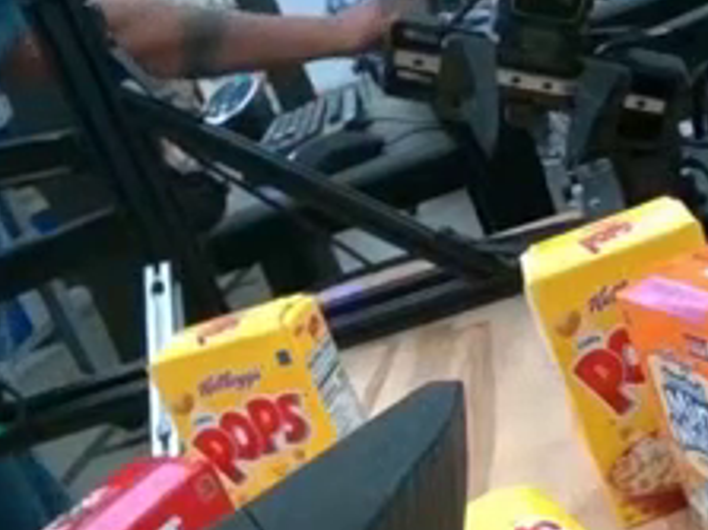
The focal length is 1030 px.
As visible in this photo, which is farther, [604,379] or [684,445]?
[604,379]

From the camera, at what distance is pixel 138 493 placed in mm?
357

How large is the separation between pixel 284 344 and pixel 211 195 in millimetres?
315

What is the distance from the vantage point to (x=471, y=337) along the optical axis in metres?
0.730

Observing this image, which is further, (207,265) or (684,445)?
(207,265)

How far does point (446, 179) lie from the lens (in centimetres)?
110.1

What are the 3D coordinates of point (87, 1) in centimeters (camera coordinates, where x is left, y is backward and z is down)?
(17.2, -73.1, -17.6)

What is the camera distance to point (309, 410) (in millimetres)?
499

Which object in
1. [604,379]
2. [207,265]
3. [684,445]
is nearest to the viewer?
[684,445]

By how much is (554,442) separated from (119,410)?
1.549 feet

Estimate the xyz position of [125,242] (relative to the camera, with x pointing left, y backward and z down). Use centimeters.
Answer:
(15.6, -77.6, -1.6)

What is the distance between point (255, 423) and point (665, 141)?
33.0 centimetres

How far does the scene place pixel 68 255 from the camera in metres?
0.790

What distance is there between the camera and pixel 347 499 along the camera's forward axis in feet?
0.256

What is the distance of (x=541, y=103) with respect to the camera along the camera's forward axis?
0.638m

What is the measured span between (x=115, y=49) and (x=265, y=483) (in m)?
0.361

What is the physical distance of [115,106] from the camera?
0.740 metres

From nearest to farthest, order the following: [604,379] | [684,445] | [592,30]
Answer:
[684,445], [604,379], [592,30]

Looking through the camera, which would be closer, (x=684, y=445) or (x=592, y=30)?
(x=684, y=445)

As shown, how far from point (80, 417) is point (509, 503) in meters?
0.707

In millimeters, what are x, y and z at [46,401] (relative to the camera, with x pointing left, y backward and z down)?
(250, -936, 114)

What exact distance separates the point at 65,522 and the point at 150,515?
0.083 ft

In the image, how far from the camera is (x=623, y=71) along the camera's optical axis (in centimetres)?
61.3
